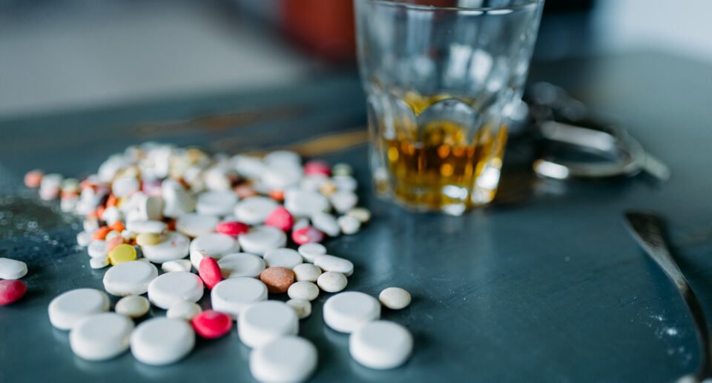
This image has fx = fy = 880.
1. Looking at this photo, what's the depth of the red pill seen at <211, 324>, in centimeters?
Around 18.4 centimeters
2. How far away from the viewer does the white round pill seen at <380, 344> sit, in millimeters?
Around 179 millimeters
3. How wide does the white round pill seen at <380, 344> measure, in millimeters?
Around 13 millimeters
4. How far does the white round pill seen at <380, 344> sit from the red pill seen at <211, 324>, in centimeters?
Around 3.5 centimeters
